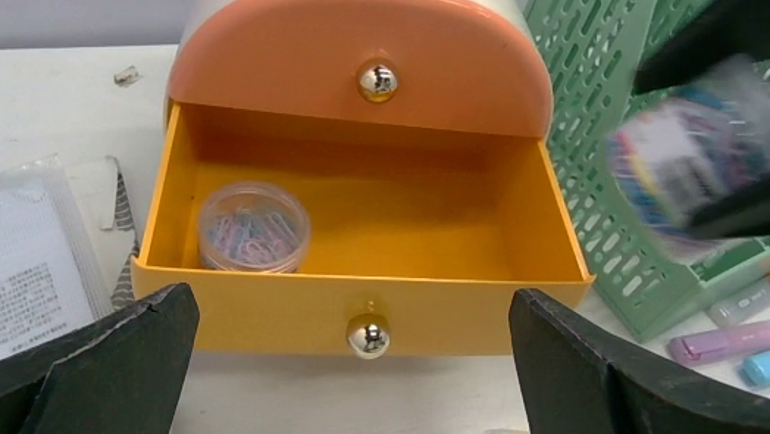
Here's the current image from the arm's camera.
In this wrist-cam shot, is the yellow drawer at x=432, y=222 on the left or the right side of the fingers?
Right.
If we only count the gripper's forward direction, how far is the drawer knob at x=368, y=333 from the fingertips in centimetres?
Around 6.2 centimetres.
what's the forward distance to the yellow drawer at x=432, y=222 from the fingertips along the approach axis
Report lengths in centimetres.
Around 17.3 centimetres.
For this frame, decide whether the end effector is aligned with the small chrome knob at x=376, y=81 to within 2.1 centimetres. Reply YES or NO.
NO.
